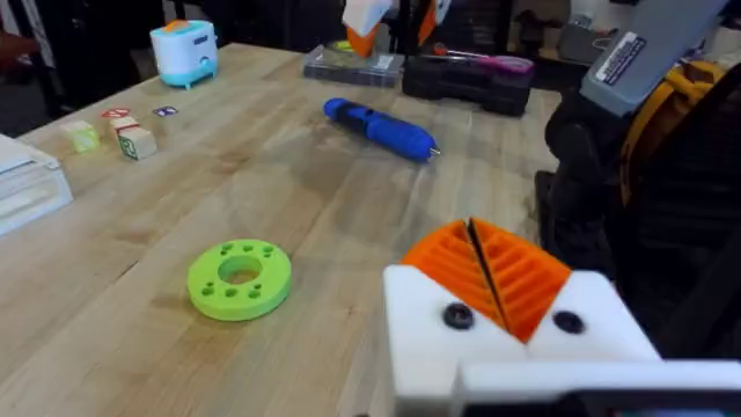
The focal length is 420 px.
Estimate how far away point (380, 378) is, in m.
0.320
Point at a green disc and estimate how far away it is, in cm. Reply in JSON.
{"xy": [240, 271], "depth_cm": 39.5}
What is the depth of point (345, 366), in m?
0.325
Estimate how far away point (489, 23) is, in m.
1.726
